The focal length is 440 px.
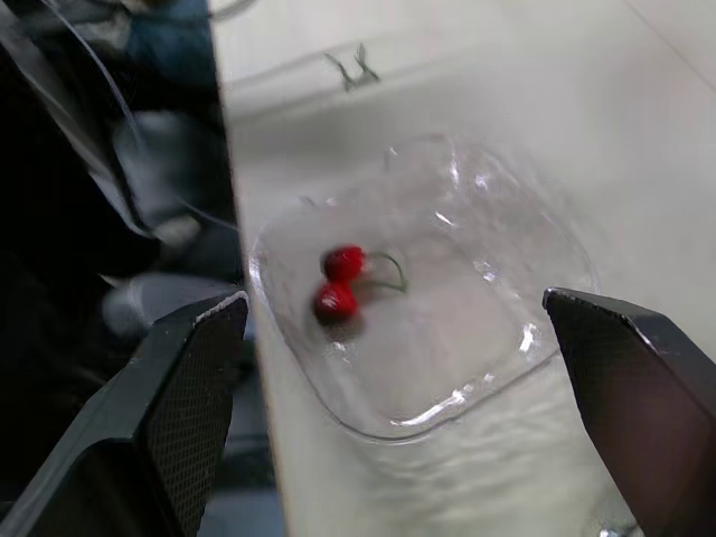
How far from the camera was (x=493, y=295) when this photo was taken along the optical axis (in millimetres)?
297

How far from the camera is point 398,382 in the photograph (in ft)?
0.92

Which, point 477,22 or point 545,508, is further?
point 477,22

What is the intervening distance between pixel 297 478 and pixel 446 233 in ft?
0.64

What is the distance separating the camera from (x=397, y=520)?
0.24m

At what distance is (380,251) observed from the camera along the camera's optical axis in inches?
12.75

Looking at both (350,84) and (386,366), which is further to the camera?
(350,84)

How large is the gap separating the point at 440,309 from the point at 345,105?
21.6 centimetres

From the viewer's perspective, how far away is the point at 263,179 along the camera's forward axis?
0.37m

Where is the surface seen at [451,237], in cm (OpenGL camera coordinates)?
(6.7, 2.3, -32.1)

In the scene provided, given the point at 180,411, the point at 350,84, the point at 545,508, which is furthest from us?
the point at 350,84

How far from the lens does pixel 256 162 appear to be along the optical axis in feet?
1.26

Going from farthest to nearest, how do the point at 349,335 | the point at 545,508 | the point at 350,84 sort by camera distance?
the point at 350,84 → the point at 349,335 → the point at 545,508

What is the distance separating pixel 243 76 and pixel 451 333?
1.103 feet

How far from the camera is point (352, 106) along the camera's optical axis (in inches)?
15.66

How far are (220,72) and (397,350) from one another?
13.79 inches

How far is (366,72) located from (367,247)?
19.5cm

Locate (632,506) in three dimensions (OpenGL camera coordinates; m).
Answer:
(0.045, -0.039, -0.071)

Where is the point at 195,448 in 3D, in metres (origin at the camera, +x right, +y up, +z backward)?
(-0.026, -0.028, -0.069)

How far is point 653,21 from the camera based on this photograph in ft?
1.29

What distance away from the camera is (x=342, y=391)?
281 millimetres

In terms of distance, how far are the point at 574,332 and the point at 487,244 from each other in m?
0.23

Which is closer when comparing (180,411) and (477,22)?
(180,411)
